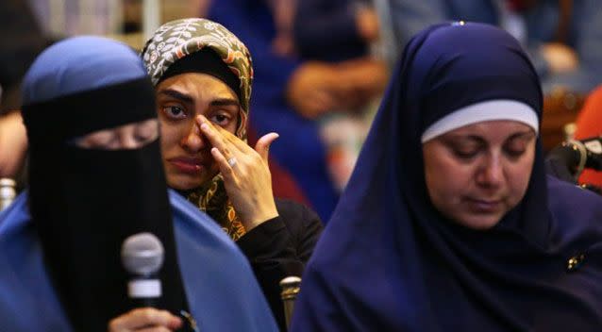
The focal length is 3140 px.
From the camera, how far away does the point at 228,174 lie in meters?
8.60

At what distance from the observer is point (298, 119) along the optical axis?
13966mm

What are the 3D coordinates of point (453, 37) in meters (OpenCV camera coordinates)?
(0.37, -0.32, 7.70)

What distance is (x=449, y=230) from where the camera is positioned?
7684 mm

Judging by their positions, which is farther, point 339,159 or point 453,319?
point 339,159

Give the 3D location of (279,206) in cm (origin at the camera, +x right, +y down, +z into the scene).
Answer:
(-6, 12, 914)

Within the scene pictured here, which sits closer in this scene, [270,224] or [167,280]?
[167,280]

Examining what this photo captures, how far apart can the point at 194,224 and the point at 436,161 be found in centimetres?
60

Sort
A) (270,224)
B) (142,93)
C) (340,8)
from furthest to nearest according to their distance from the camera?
(340,8) → (270,224) → (142,93)

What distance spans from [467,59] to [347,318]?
27.3 inches

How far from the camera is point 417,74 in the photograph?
767 cm

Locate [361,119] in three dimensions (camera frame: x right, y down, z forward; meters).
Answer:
(0.28, -0.21, 14.20)

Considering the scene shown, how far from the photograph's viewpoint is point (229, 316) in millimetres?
7426

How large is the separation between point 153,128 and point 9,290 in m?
0.49

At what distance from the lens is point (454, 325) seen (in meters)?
7.56

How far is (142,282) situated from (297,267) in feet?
6.13

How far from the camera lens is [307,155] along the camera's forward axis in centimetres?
1386

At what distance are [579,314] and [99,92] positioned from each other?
1.44 metres

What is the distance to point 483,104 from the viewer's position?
7491mm

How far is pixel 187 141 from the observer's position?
848 cm

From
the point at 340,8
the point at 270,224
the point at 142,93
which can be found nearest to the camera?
the point at 142,93

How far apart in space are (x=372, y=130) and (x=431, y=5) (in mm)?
6320

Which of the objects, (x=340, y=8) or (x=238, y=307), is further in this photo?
(x=340, y=8)
